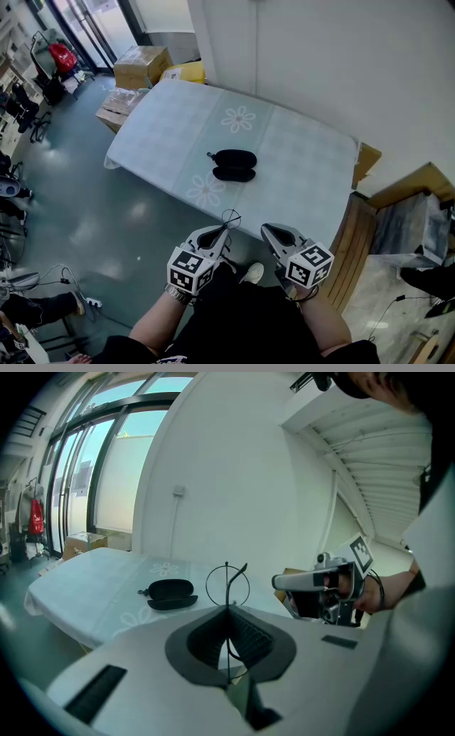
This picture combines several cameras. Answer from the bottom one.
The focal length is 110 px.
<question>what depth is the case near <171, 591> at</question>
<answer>It's about 37.0 cm away.</answer>
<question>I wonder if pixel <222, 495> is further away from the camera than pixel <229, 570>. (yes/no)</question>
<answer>yes</answer>
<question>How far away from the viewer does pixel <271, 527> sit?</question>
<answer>It's roughly 104.1 cm from the lens.</answer>
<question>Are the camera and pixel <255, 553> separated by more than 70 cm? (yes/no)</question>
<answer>yes</answer>
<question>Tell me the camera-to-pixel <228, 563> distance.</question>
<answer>Depth: 106.5 cm.</answer>
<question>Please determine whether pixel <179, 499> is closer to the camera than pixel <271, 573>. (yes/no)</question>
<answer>yes</answer>
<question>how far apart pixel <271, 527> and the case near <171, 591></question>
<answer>I get 102.8 cm.</answer>
